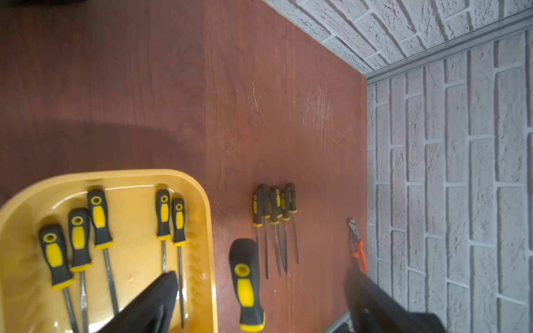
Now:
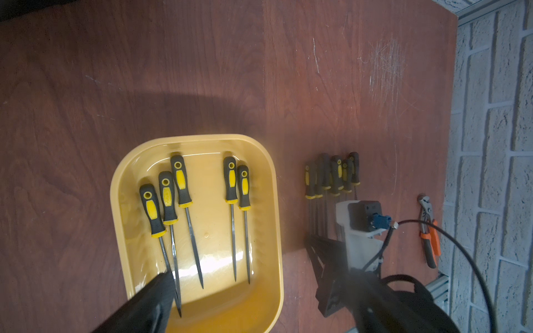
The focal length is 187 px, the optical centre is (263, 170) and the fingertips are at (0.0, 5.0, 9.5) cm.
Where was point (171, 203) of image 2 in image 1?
[83, 245]
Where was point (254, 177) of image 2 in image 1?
[190, 210]
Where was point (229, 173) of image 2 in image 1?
[161, 206]
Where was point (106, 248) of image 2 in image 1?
out of view
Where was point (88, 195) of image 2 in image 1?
out of view
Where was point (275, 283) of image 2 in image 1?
[209, 326]
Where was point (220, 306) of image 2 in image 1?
out of view
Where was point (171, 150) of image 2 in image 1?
[89, 183]
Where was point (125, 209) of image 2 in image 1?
[11, 258]
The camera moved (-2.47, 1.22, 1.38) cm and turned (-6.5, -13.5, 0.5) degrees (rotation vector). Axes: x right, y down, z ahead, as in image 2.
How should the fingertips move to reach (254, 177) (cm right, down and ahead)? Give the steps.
Match in image 1: (190, 210)
Lens distortion: small
With the camera's turn undone = (190, 210) rotated by (6.5, 13.5, -0.5) degrees = (238, 187)
Disparity in x = 238 - 254 = -16 px
Pixels from centre = 238 - 263 = -25 px
Depth = (focal length × move right - pixels from centre × move ahead) / disparity = (187 × (-2.47) - (-25) × 1.38) / (-16) = (-461.89 - (-34.5)) / (-16) = -427.39 / (-16) = 26.7 cm
Right of the camera = (x - centre x) × depth / focal length = (254 - 263) × 26.7 / 187 = -1.3 cm
Down from the camera = (y - centre y) × depth / focal length = (177 - 170) × 26.7 / 187 = 1.0 cm
From the fingertips = (right, down, depth) - fingertips = (-1.3, 1.0, 26.7) - (0.0, 5.0, 9.5) = (-1.3, -4.0, 17.2) cm
Between the fingers? no
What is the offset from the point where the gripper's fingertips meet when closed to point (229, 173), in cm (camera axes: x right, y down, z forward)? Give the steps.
Match in image 1: (161, 206)
Lens distortion: small
With the camera's turn undone = (161, 206) rotated by (6.5, 13.5, -0.5) degrees = (214, 183)
Disparity in x = 214 - 229 = -15 px
Pixels from centre = 214 - 263 = -49 px
Depth = (focal length × move right - pixels from centre × move ahead) / disparity = (187 × (-2.47) - (-49) × 1.38) / (-15) = (-461.89 - (-67.62)) / (-15) = -394.27 / (-15) = 26.3 cm
Right of the camera = (x - centre x) × depth / focal length = (229 - 263) × 26.3 / 187 = -4.8 cm
Down from the camera = (y - centre y) × depth / focal length = (173 - 170) × 26.3 / 187 = 0.4 cm
From the fingertips = (right, down, depth) - fingertips = (-4.8, 0.4, 26.3) - (0.0, 5.0, 9.5) = (-4.8, -4.6, 16.8) cm
Between the fingers? no
